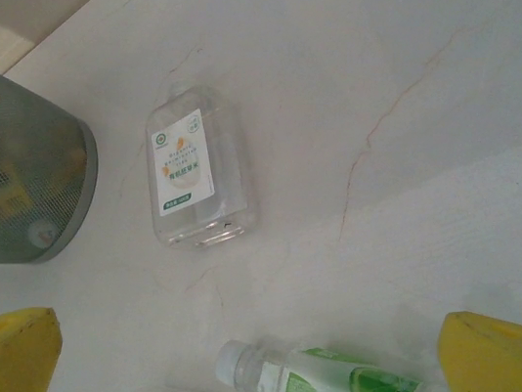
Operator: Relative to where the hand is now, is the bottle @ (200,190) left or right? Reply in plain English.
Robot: Confirmed: left.
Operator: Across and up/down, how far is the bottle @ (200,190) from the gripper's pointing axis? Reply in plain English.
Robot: Move the gripper 4.0 centimetres to the left and 7.3 centimetres down.
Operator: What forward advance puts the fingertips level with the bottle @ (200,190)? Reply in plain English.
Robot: Around 22.1 centimetres to go.
